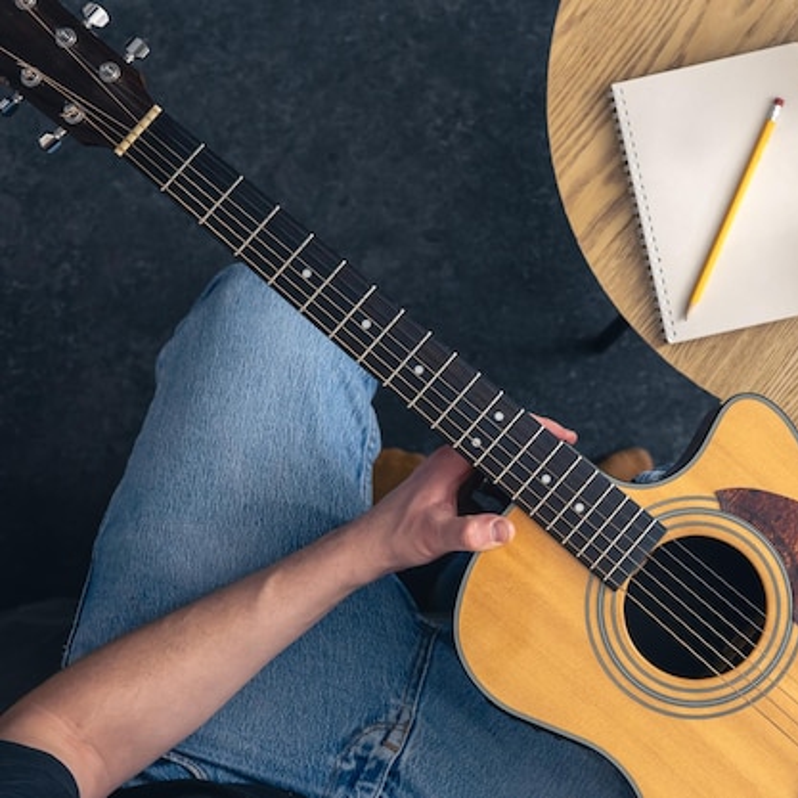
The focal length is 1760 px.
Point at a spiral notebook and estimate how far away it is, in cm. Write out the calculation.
Location: (707, 175)
Edges: (699, 64), (764, 320)
Size in pixels = √((764 − 699)² + (320 − 64)²) = 264 px
Real size ≈ 20.1 cm
Distance = focal length × real size ÷ size in pixels = 1760 × 20.1 ÷ 264 = 134.0 cm
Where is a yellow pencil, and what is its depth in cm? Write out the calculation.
Location: (735, 203)
Edges: (687, 316), (781, 98)
Size in pixels = √((781 − 687)² + (316 − 98)²) = 237 px
Real size ≈ 17.9 cm
Distance = focal length × real size ÷ size in pixels = 1760 × 17.9 ÷ 237 = 132.9 cm
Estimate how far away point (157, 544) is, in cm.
136.7
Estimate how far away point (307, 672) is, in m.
1.363
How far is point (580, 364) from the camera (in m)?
1.743
